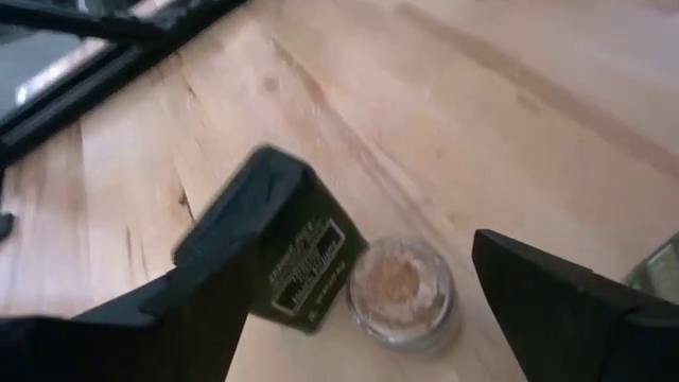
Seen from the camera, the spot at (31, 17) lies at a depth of 11.9 inches.
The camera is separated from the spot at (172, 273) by 2.9 inches.
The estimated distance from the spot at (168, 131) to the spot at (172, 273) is 10.8 inches.
